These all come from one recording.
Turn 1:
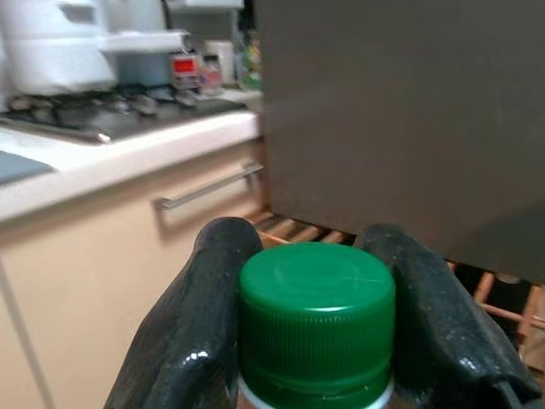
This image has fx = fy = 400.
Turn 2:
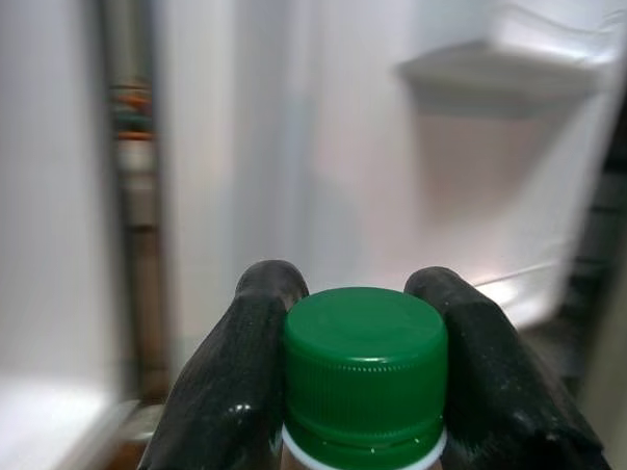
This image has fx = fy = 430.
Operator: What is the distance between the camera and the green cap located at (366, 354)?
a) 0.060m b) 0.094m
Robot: a
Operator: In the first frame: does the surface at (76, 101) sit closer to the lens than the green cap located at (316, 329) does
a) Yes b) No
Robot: b
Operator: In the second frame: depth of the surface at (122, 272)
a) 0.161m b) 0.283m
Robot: b
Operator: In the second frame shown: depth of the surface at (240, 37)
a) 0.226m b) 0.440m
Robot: a
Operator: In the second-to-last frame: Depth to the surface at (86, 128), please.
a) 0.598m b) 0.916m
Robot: a
